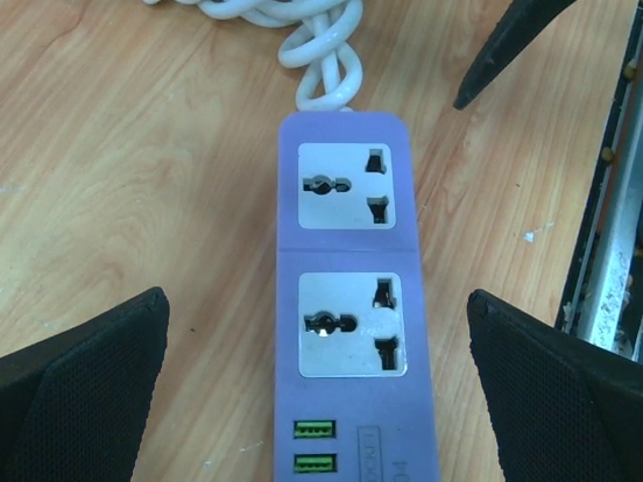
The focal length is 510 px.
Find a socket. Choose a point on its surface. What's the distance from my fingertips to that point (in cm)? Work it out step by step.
Where the fingertips would meet: pixel (316, 298), depth ≈ 14.9 cm
Socket: pixel (352, 338), depth ≈ 15.9 cm
Ahead = object depth - fingertip depth = 15.9 - 14.9 = 1.0 cm
Right of the fingertips ≈ 1.1 cm
Down from the fingertips ≈ 1.4 cm
Distance = sqrt(ahead^2 + right^2 + down^2) = sqrt(1.0^2 + 1.1^2 + 1.4^2) = 2.0 cm
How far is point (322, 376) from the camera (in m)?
0.154
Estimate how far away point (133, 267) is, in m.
0.196
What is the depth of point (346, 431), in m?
0.149
